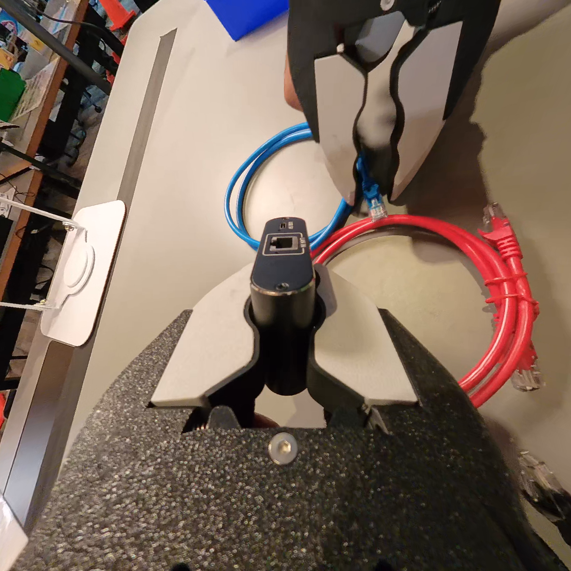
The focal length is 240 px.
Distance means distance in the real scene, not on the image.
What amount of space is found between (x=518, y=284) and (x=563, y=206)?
2.48 inches

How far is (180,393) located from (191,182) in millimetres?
312

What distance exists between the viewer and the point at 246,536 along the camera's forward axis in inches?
1.53

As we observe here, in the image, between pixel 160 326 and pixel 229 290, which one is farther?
pixel 160 326

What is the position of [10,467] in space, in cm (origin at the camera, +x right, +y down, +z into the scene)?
(-40.7, 27.0, 35.5)

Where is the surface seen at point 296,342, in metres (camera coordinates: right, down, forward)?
(0.004, 0.020, 0.086)

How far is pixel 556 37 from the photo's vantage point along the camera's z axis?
16.2 cm

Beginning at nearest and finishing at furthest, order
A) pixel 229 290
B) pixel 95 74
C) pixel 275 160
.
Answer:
1. pixel 229 290
2. pixel 275 160
3. pixel 95 74

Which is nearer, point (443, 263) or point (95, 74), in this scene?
point (443, 263)

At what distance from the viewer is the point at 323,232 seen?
0.197 metres

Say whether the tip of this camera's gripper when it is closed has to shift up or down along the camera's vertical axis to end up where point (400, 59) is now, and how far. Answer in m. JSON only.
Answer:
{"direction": "up", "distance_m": 0.106}

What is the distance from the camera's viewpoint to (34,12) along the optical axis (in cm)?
227.2

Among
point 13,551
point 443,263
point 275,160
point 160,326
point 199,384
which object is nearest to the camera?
point 199,384

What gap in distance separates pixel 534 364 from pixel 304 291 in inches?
5.48

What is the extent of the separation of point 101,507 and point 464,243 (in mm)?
185

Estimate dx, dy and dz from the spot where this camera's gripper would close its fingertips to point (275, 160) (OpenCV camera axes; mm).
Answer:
(-10, -123, 111)

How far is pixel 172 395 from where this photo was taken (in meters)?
0.063

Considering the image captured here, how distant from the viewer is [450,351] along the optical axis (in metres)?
0.151

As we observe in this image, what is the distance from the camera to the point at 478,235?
0.158 metres

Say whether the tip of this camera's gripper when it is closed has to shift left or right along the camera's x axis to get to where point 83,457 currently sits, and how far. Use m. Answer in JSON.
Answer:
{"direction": "left", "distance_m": 0.043}

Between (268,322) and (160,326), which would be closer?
(268,322)

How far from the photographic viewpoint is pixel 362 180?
190 millimetres

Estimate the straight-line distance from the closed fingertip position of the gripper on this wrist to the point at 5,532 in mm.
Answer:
540

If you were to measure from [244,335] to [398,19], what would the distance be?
0.174 metres

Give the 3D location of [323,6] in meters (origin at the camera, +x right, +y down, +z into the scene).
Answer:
(0.018, -0.129, 0.111)

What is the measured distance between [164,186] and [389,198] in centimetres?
30.4

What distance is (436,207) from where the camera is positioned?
6.80 inches
